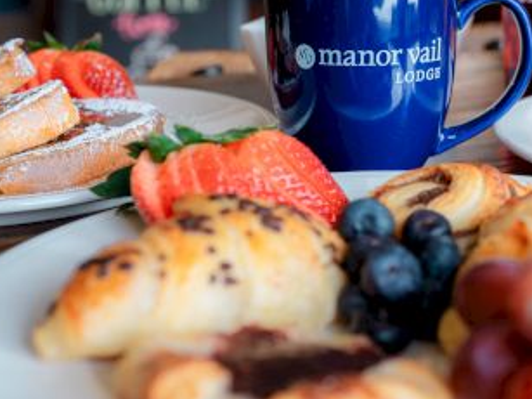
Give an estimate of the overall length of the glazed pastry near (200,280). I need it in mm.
It's about 91 mm long.
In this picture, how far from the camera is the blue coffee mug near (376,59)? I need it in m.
I'd say 0.583 m.
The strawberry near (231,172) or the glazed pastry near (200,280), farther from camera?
The strawberry, by depth.
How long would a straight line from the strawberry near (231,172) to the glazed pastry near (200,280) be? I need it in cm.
Roughly 7.1 cm in a straight line.
